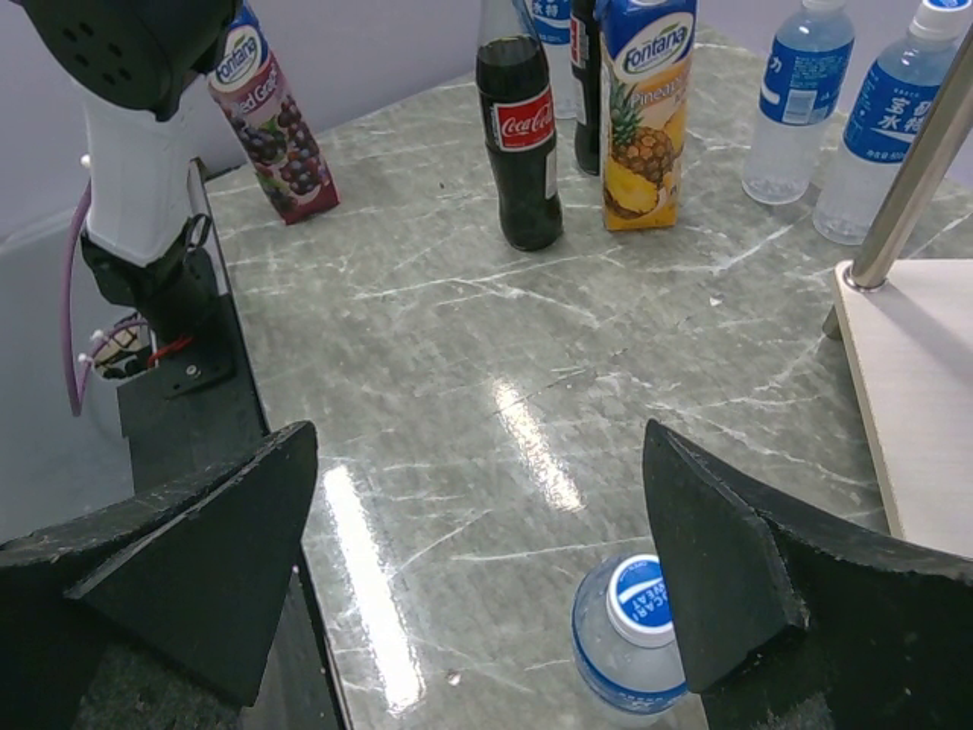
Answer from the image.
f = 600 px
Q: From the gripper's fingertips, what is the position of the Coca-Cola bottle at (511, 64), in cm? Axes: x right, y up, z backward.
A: (1.6, 25.0, -31.5)
